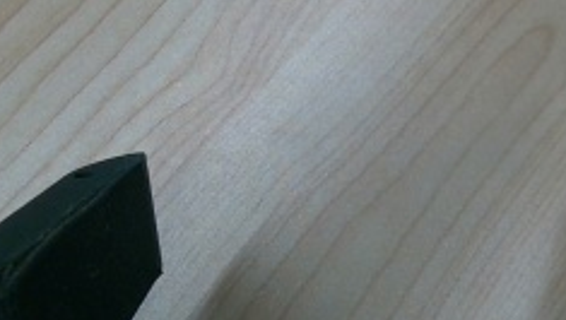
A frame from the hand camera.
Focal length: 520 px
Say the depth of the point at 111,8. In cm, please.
14.6 cm
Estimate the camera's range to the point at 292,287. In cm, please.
11.0 cm
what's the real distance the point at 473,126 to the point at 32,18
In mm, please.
118 mm
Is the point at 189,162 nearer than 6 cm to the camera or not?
no
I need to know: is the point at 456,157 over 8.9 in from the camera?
no
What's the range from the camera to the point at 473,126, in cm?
11.6 cm
